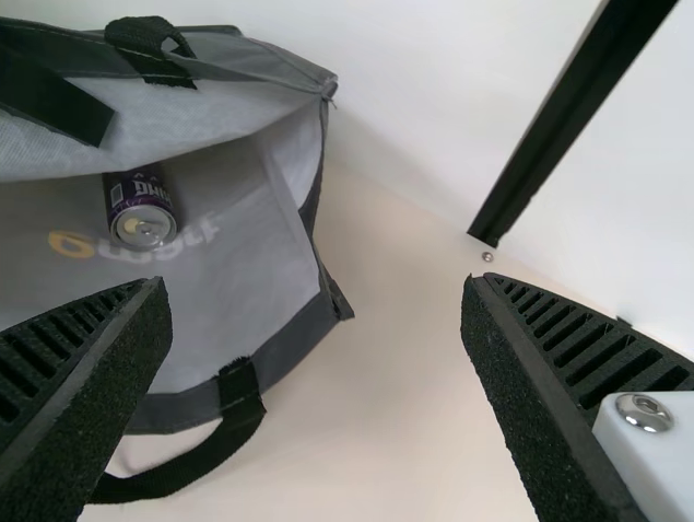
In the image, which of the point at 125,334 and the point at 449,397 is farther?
the point at 449,397

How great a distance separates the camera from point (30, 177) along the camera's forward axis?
0.23 meters

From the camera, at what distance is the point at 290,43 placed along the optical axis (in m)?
0.48

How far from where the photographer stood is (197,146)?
253 millimetres

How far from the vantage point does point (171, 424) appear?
254mm

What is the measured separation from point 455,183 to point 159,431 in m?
0.38

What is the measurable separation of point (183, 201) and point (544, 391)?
0.42 meters

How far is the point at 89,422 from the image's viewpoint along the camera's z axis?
7.5cm

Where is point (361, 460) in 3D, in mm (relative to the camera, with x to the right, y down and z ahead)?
(12, 168, 363)

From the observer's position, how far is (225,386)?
274 millimetres

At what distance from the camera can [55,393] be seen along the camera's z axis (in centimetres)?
7.1

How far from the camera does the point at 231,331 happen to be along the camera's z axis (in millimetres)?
306

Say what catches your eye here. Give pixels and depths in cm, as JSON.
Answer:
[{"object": "dark can", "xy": [142, 211], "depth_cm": 37.9}]

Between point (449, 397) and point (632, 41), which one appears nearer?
point (632, 41)

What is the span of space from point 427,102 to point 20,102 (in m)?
0.35

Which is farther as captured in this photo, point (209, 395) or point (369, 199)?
point (369, 199)

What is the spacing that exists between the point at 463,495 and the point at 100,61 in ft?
1.31

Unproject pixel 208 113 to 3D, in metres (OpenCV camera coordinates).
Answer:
(-0.078, -0.082, 0.239)
